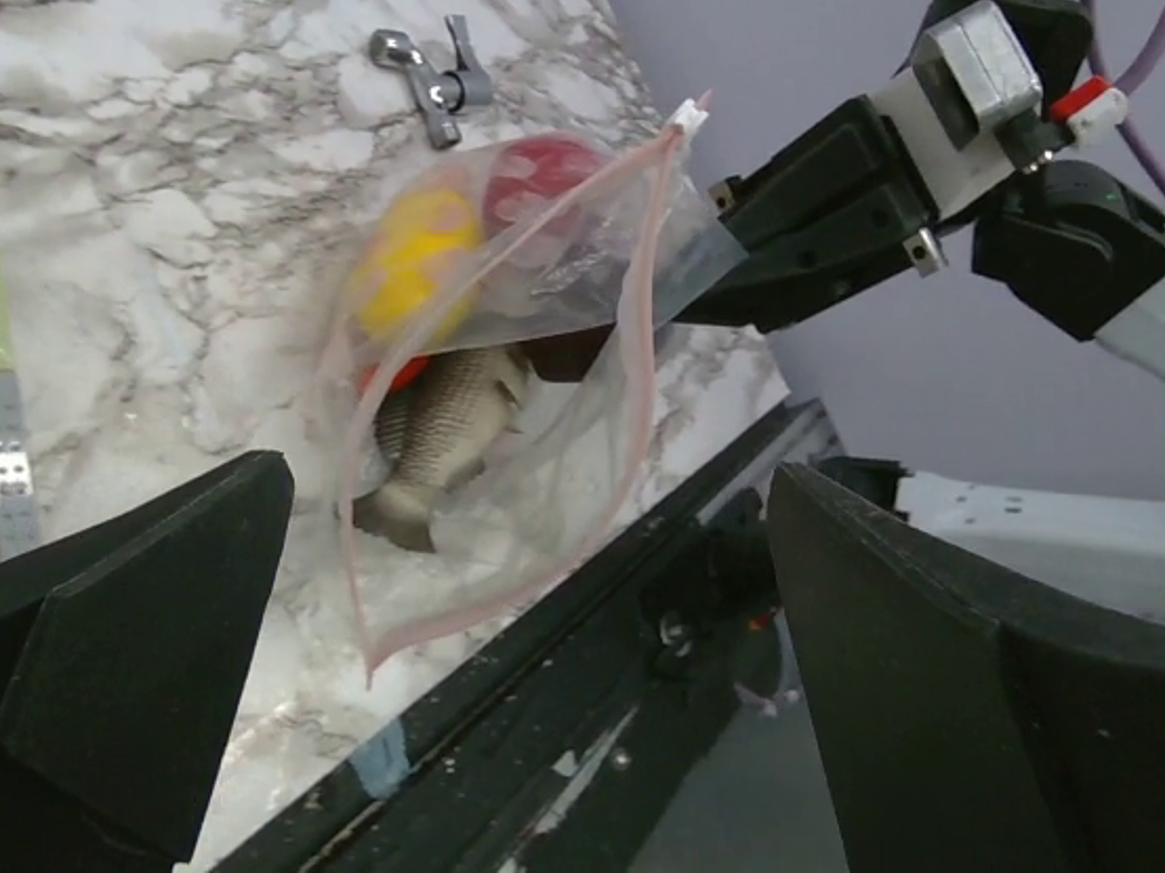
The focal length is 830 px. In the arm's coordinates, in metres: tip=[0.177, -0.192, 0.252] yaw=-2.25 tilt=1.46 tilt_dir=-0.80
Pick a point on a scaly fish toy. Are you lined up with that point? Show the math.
Scaly fish toy: pixel (467, 398)
Where the gripper would land, going straight down: (57, 666)
Error right in the image ≈ 0.141 m
Error up in the image ≈ 0.147 m
Image right, in the arm's axes = (cos(yaw), sin(yaw)) = (cos(-2.25), sin(-2.25)) = (-0.628, -0.778)
Image up, in the arm's axes = (-sin(yaw), cos(yaw)) = (0.778, -0.628)
Move = error right × image right + error up × image up = 0.141 × (-0.628, -0.778) + 0.147 × (0.778, -0.628) = (0.026, -0.202) m
Goal = tip + move = (0.177, -0.192) + (0.026, -0.202) = (0.203, -0.394) m
Distance to move = √(0.026² + (-0.202)²) = 0.204 m
Lined up (within 0.02 m)? 0.204 ≥ 0.02, so no
